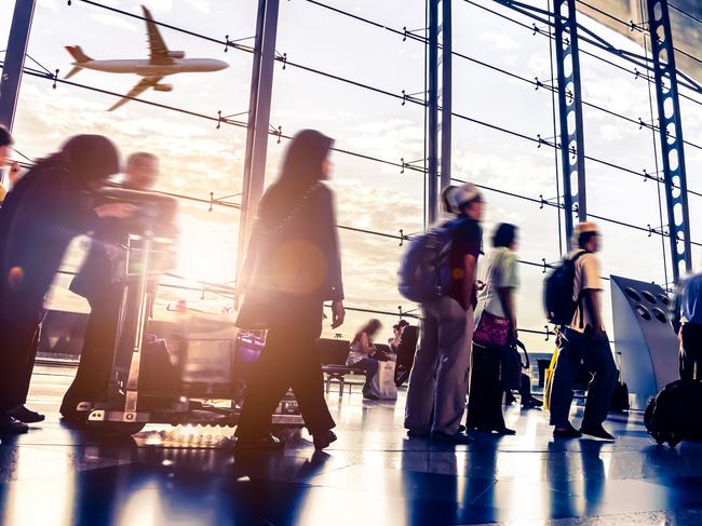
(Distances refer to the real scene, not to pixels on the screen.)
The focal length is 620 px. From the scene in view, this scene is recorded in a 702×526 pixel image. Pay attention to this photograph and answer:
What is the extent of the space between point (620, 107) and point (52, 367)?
33.0 ft

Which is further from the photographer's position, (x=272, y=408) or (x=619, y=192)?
(x=619, y=192)

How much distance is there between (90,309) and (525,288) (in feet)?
24.1

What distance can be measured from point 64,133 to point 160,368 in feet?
15.7

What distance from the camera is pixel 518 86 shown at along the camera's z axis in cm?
1001

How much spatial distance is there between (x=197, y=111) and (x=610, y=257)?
6.89 metres

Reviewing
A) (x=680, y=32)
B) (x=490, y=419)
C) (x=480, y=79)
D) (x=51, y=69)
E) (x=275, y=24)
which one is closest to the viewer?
(x=490, y=419)

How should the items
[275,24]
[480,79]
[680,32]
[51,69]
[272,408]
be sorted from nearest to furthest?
[272,408], [51,69], [275,24], [480,79], [680,32]

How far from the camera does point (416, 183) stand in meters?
8.64

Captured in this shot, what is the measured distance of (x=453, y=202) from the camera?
133 inches

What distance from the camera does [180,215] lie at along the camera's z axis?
2904mm

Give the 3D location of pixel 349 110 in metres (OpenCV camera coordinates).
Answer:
(-0.02, -2.03, 8.31)

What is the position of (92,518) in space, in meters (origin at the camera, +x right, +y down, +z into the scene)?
(-0.50, 0.50, 1.21)

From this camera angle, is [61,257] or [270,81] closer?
[61,257]

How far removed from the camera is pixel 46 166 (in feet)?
8.23

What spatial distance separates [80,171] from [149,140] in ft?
14.9

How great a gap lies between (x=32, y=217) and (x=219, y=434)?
1.23 m

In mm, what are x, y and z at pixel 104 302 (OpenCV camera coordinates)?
(-1173, 190, 2965)

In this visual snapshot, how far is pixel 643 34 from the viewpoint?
1180cm

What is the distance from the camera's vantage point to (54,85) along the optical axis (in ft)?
20.7

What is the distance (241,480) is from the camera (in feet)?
5.70

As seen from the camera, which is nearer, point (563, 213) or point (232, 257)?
point (232, 257)

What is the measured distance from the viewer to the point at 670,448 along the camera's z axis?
3.50 meters
